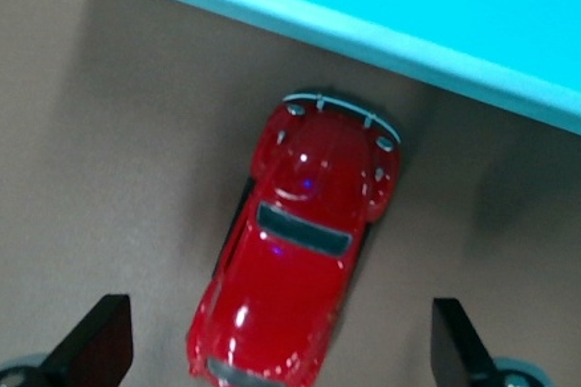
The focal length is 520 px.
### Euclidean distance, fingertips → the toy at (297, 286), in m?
Approx. 0.01 m

